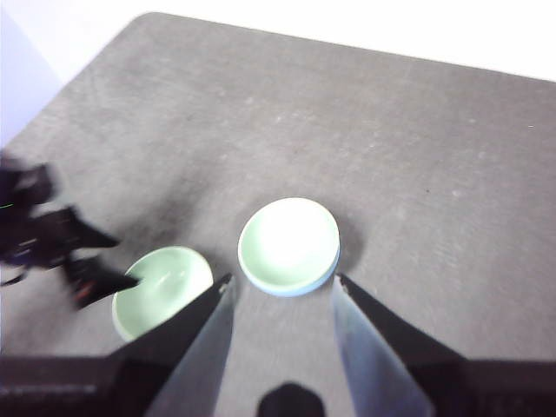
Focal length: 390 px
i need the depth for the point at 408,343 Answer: roughly 86 mm
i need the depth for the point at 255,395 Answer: roughly 481 mm
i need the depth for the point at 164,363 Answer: roughly 73 mm
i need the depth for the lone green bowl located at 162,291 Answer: roughly 571 mm
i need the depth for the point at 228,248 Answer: roughly 595 mm
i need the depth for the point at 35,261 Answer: roughly 424 mm
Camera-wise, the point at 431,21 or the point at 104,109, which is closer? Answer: the point at 431,21
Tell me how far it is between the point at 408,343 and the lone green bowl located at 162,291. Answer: roughly 535 mm
